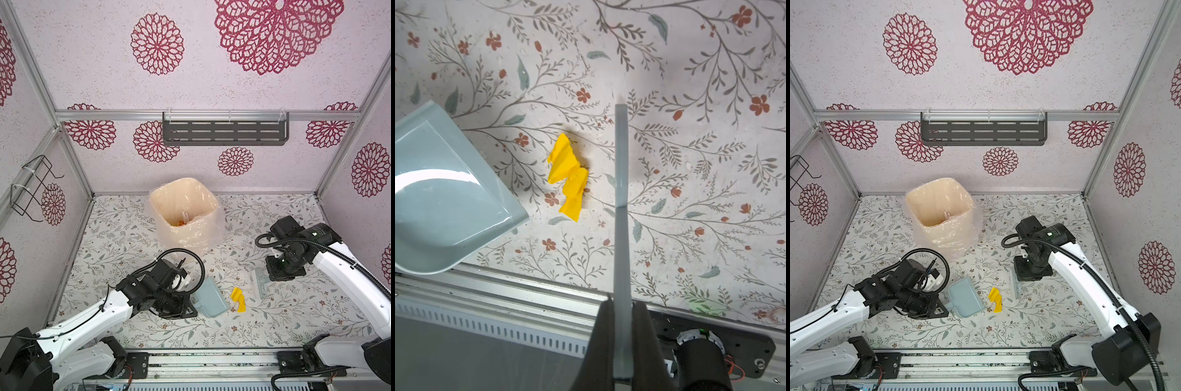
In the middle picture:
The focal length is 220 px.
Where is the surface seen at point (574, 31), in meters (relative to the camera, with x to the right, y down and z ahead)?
(-0.014, -0.152, 0.218)

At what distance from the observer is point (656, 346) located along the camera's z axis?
6.7 centimetres

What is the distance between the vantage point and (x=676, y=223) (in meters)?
0.254

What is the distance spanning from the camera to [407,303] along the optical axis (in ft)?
1.385

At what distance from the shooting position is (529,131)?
0.265m

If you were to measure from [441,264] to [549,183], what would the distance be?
128 mm

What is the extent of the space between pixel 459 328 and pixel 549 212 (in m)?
0.281

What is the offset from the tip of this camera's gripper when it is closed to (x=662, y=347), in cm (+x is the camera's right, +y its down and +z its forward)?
(9.5, 16.4, 22.4)

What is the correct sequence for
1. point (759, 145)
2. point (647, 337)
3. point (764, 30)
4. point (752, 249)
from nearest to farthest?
1. point (647, 337)
2. point (764, 30)
3. point (759, 145)
4. point (752, 249)

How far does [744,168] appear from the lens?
0.213 meters

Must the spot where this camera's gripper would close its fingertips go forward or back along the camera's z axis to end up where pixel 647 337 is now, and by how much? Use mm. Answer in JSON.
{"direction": "back", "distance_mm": 24}

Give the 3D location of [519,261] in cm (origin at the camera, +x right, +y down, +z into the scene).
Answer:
(-9.8, 8.9, 33.5)

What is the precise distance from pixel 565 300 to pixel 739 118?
0.320 m

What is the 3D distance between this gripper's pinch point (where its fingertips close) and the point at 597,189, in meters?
0.181

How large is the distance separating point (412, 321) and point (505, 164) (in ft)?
1.134

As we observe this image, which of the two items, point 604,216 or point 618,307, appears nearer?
point 618,307

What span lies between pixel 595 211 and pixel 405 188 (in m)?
0.184

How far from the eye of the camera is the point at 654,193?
24.9cm

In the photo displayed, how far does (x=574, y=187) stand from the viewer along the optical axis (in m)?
0.257

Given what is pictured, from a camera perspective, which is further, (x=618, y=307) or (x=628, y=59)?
(x=628, y=59)

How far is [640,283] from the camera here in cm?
29.5

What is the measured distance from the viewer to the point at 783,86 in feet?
0.593

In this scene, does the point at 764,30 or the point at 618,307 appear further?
the point at 764,30

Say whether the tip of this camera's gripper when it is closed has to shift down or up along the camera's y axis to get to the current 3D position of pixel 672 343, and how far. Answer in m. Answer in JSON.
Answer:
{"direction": "down", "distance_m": 0.155}

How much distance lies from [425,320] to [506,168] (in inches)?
12.60

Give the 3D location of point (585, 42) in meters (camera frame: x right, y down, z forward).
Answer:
(-0.004, -0.143, 0.218)

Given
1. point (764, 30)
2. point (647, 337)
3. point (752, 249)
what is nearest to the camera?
point (647, 337)
